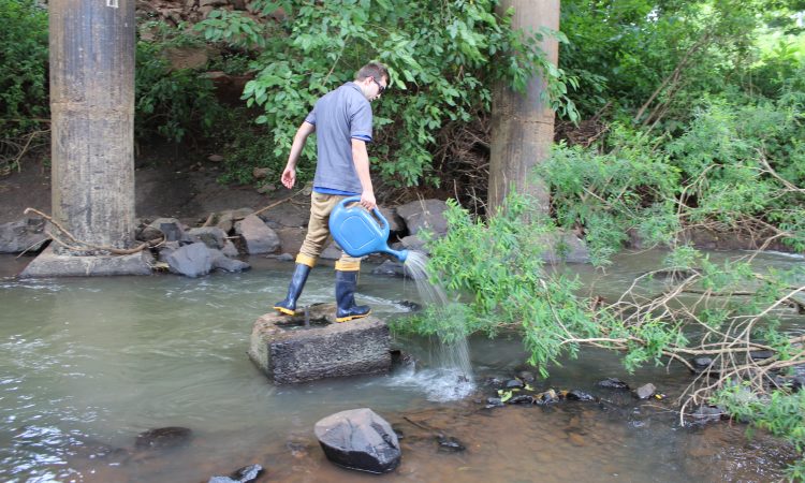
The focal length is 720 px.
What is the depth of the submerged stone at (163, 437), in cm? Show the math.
Edge pixels: (134, 440), (192, 434)
Real span ≈ 31.0 cm
Span in pixels = √((192 - 134)² + (440 - 434)²) = 58 px
Distance = focal length × real span / span in pixels = 720 × 31.0 / 58 = 384.8 cm
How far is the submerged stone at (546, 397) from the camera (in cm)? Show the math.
Edge pixels: (534, 400), (558, 395)
Real span ≈ 16.0 cm
Span in pixels = √((558 - 534)² + (400 - 395)²) = 25 px
Distance = focal length × real span / span in pixels = 720 × 16.0 / 25 = 460.8 cm
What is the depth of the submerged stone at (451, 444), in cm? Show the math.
Edge pixels: (435, 439), (466, 447)
Real span ≈ 17.2 cm
Span in pixels = √((466 - 435)² + (447 - 439)²) = 32 px
Distance = focal length × real span / span in pixels = 720 × 17.2 / 32 = 387.0 cm
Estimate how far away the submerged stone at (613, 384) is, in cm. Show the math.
Edge pixels: (597, 383), (629, 386)
Real span ≈ 21.4 cm
Span in pixels = √((629 - 597)² + (386 - 383)²) = 32 px
Distance = focal length × real span / span in pixels = 720 × 21.4 / 32 = 481.5 cm
